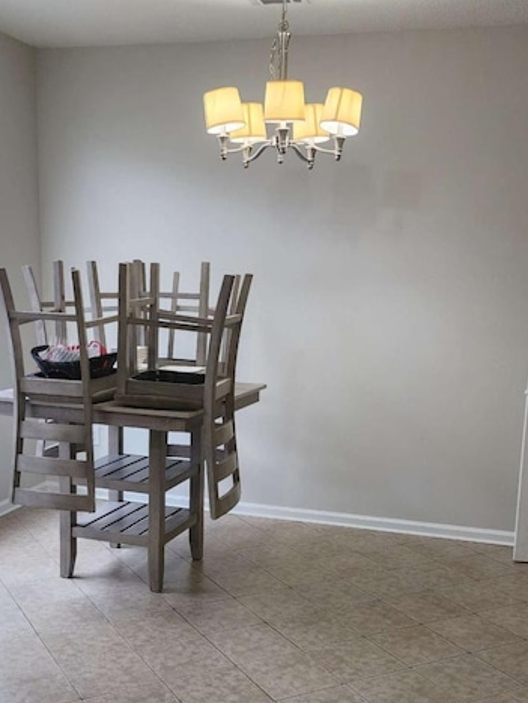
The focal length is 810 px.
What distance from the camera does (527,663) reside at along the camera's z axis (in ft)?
10.1

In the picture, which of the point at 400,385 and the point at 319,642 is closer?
the point at 319,642

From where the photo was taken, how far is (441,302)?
176 inches

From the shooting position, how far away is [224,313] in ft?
11.1

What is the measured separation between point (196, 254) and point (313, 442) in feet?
4.29

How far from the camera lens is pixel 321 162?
15.1 feet

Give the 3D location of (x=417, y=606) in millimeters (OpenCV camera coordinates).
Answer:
(704, 1168, 3597)

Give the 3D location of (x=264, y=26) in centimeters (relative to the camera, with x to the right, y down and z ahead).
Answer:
(0, -169, 442)

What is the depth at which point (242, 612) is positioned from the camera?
348 centimetres

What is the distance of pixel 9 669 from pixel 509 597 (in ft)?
7.41

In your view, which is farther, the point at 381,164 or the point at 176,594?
the point at 381,164

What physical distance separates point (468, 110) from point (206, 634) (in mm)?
2962

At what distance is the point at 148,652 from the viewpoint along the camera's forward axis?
10.1 feet

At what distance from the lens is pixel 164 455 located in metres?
3.59

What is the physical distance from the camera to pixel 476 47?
4.32m

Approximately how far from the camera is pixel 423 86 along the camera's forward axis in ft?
14.5

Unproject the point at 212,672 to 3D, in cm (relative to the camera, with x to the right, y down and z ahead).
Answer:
(-19, 121, 294)

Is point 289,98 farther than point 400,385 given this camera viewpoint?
No

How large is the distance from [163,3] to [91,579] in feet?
9.18

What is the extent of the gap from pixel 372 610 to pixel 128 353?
1582mm

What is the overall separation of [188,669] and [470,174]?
2.90m
